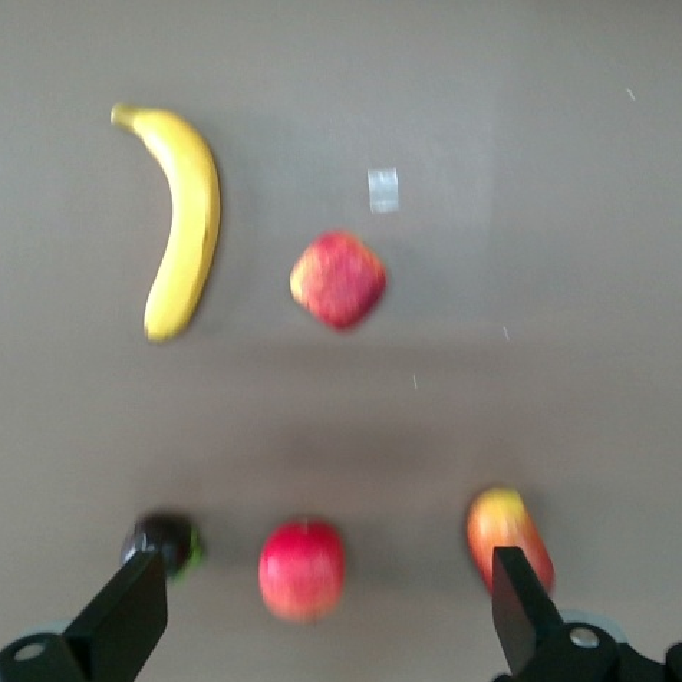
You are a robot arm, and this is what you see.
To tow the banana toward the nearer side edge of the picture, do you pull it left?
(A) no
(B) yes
(B) yes
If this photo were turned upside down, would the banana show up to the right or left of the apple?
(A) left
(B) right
(B) right
